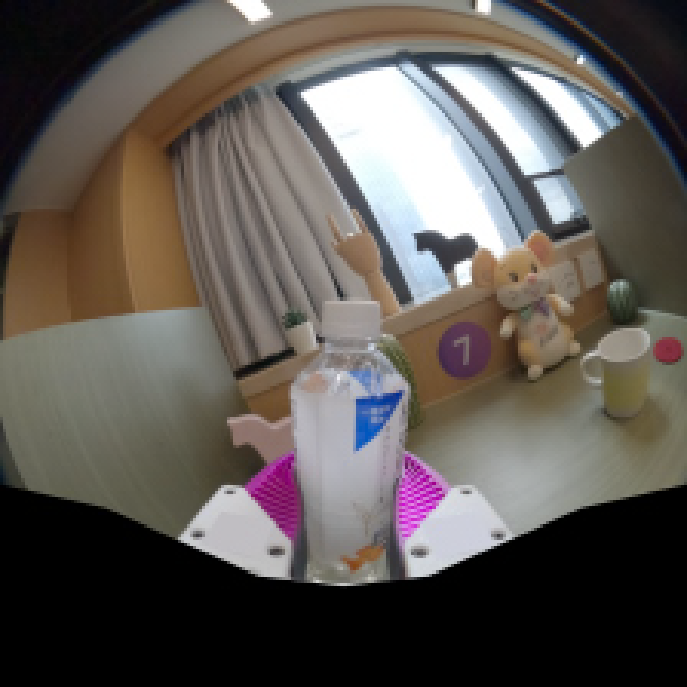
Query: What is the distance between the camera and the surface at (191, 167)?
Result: 85.3 centimeters.
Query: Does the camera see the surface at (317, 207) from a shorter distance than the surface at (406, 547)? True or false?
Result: False.
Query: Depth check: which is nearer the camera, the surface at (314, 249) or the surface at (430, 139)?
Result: The surface at (314, 249).
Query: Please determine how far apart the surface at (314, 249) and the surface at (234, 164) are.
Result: 53.8 centimeters.
